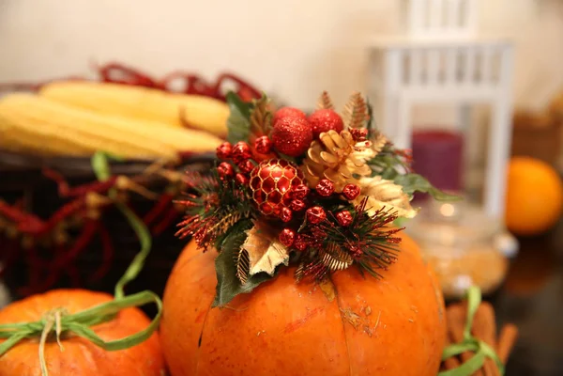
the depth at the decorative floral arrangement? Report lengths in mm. 514
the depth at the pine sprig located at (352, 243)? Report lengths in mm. 514
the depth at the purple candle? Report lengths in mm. 1098
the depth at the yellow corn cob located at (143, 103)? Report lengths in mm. 825
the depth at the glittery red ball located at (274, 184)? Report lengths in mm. 513
